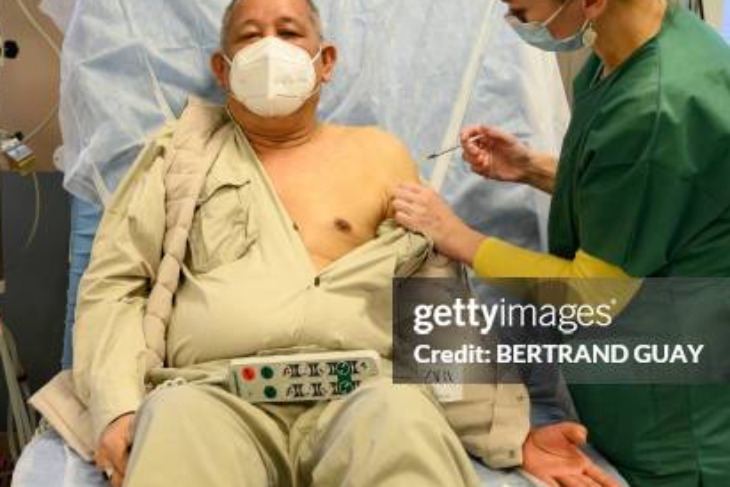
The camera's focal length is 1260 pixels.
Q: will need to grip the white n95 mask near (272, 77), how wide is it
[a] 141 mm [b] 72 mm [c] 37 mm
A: a
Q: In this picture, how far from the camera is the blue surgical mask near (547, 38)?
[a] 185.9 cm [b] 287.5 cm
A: a
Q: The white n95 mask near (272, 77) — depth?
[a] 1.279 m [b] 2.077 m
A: b
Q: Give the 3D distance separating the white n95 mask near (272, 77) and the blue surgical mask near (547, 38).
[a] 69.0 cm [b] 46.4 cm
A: b
